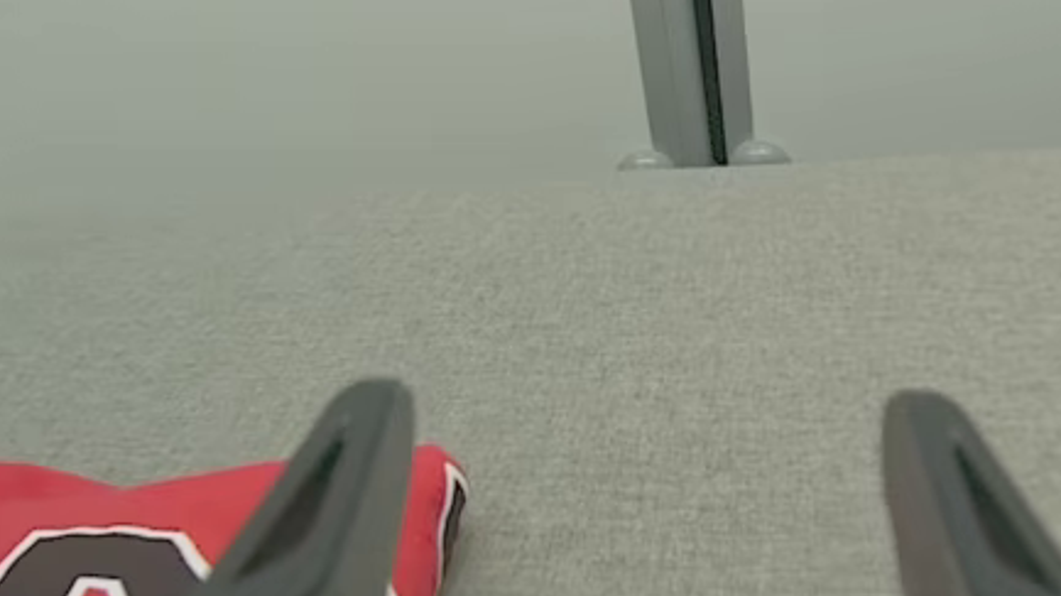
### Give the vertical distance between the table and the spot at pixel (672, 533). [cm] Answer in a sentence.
It's 0.0 centimetres up.

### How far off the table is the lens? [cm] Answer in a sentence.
The camera is at 17.9 centimetres.

